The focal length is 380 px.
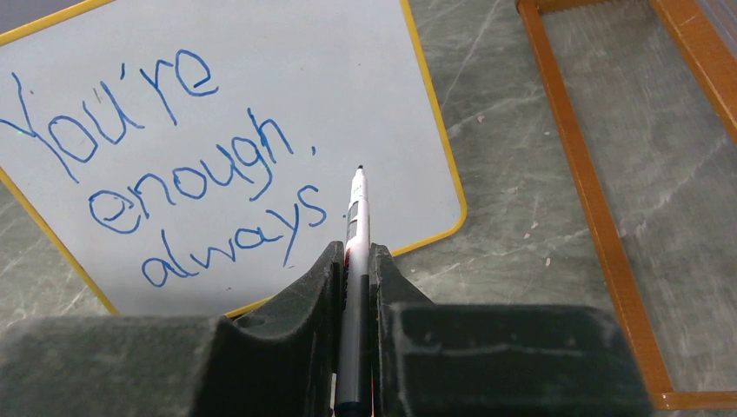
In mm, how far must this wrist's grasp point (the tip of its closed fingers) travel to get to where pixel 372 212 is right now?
195

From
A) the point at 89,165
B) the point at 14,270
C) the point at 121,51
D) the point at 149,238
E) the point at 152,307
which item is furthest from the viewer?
the point at 14,270

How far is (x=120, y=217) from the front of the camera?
32.3 centimetres

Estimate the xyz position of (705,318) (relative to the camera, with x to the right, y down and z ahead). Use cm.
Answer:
(27.0, 9.1, 30.5)

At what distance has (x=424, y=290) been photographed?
1.207ft

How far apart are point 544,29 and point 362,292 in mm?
513

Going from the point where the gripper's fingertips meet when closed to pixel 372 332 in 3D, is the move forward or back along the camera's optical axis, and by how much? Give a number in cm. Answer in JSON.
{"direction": "back", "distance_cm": 4.4}

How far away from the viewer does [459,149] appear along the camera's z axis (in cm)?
43.5

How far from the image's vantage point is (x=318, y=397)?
3.16 inches

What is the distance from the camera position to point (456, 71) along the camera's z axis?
493 mm

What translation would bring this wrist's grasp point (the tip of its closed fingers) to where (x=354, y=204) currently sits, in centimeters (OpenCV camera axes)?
(-0.4, -2.0, 2.6)

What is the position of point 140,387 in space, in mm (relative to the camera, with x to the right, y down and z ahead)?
(-20, 15, 31)

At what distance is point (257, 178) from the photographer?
12.71 inches

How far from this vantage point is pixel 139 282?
0.347 metres

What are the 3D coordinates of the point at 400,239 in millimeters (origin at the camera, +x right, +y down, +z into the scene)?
(23, 31, 356)

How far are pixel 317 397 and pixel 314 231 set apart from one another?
0.271m

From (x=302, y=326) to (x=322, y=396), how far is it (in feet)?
0.087

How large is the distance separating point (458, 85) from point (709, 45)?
0.266m

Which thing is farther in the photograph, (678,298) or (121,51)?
(678,298)

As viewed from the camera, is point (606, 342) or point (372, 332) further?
point (372, 332)

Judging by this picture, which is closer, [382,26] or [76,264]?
[382,26]

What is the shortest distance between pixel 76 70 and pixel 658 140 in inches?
20.81

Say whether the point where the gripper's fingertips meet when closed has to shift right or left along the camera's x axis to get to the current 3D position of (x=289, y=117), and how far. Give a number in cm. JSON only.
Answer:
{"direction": "left", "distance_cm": 6.4}

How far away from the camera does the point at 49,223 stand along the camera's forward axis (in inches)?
12.44

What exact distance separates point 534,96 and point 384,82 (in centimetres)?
23.5

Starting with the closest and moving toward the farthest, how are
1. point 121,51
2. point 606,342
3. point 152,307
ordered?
point 606,342 < point 121,51 < point 152,307

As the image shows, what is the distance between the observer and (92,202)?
12.40 inches
